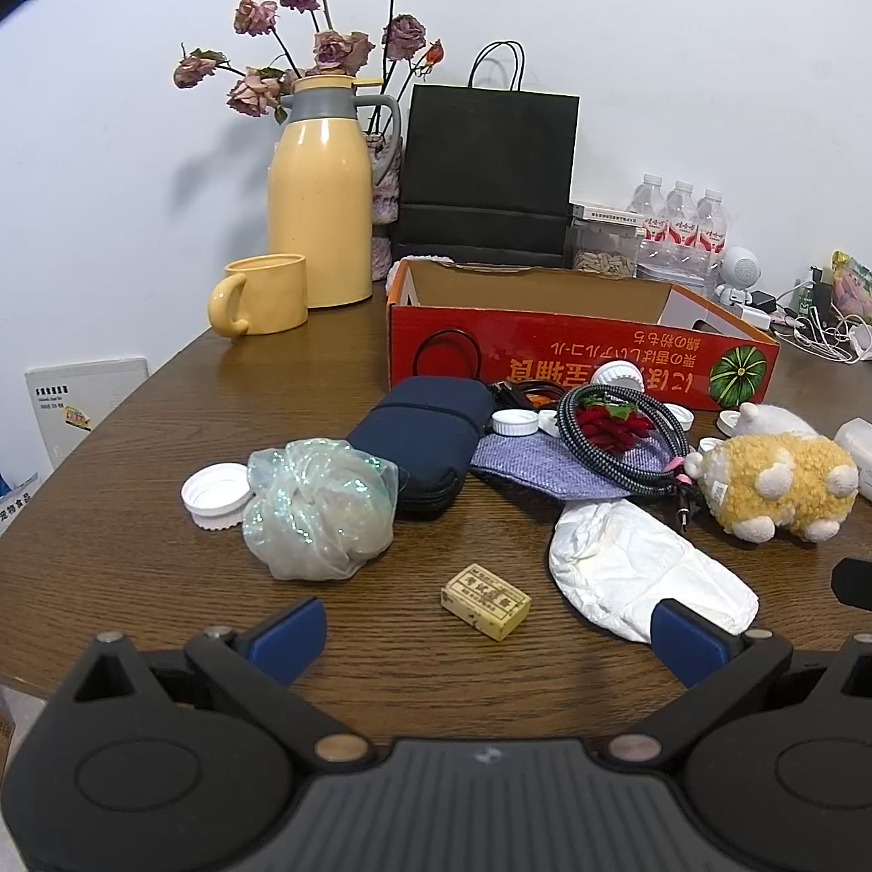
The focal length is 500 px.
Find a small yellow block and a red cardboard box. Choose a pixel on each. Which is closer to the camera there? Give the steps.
Small yellow block: at (479, 597), depth ≈ 19.6 cm
Red cardboard box: at (535, 322), depth ≈ 34.6 cm
Compare the depths: 19.6 < 34.6
Closer: small yellow block
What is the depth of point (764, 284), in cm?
84.5
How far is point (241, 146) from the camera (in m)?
0.64
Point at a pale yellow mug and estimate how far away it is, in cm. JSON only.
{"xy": [259, 295], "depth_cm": 46.0}
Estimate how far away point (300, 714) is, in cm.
6.6
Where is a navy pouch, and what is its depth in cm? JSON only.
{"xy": [427, 425], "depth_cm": 27.0}
